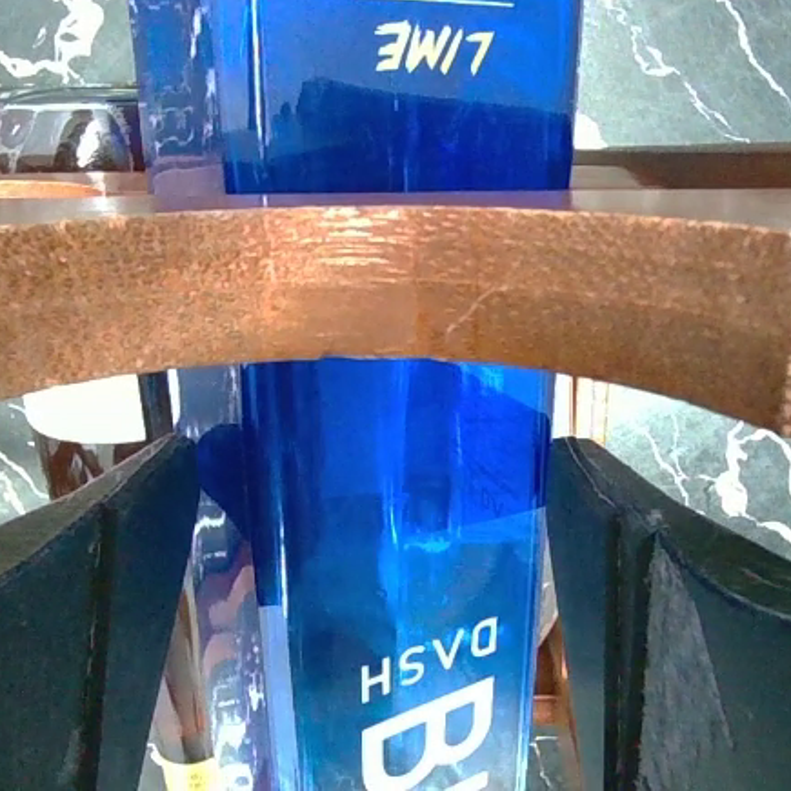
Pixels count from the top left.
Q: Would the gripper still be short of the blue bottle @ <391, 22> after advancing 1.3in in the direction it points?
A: no
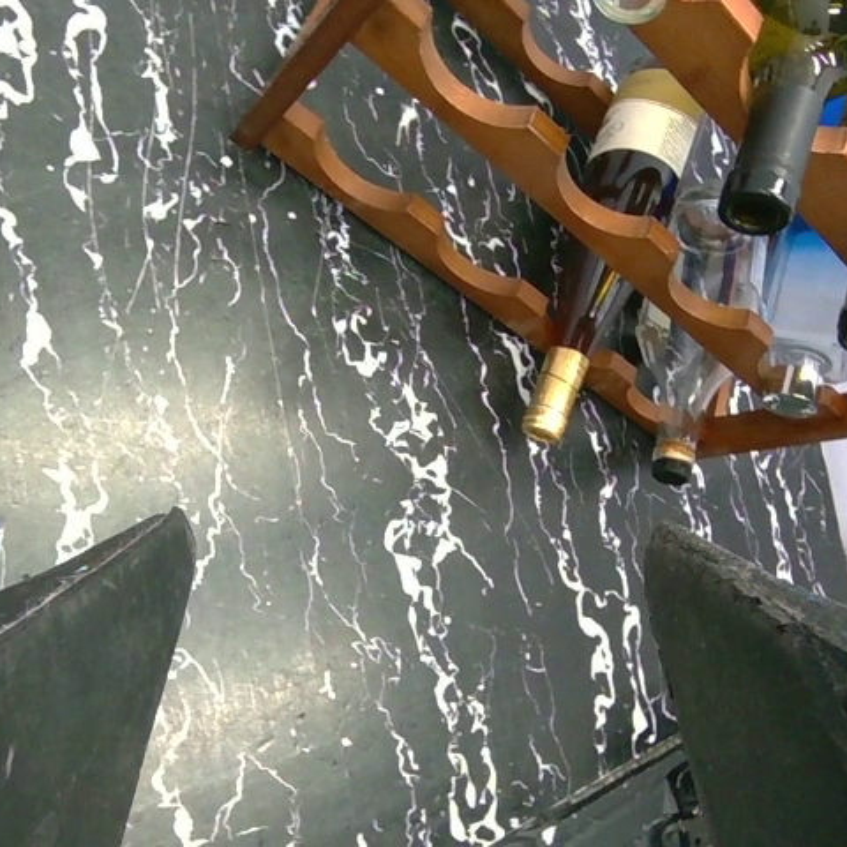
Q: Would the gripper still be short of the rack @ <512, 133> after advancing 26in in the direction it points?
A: no
